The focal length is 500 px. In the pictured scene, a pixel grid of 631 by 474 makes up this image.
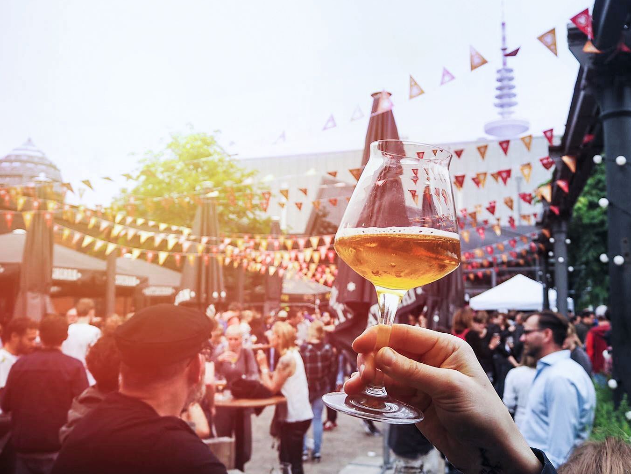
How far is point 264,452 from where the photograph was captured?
703 cm

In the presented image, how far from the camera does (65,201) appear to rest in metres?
7.06

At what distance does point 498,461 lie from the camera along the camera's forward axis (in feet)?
2.74

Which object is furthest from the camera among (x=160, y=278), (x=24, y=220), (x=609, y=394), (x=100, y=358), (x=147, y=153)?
(x=147, y=153)

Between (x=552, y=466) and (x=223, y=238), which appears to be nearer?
(x=552, y=466)

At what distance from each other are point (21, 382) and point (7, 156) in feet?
10.5

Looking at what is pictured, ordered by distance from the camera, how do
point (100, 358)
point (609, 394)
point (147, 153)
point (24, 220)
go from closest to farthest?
point (100, 358) → point (609, 394) → point (24, 220) → point (147, 153)

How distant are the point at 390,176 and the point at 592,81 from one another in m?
4.44

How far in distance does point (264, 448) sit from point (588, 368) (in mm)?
4489

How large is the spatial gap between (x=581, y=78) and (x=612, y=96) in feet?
3.50

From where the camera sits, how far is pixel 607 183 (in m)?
4.48

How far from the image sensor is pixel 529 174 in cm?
794

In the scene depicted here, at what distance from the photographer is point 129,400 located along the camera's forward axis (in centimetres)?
192

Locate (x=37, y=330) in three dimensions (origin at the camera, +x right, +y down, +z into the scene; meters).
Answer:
(-2.29, 0.77, 4.17)

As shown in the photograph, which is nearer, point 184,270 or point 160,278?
point 184,270

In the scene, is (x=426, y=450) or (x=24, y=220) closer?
(x=426, y=450)

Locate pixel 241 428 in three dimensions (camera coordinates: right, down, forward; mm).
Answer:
(-771, 2007, 5218)

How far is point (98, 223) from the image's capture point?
9.95 meters

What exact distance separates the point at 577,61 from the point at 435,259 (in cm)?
487

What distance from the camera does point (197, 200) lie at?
316 inches

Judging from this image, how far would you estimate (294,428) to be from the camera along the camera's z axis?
5.31m

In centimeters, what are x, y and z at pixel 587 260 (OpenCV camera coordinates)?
(889, 75, 1610)

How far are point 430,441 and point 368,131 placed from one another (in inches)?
134
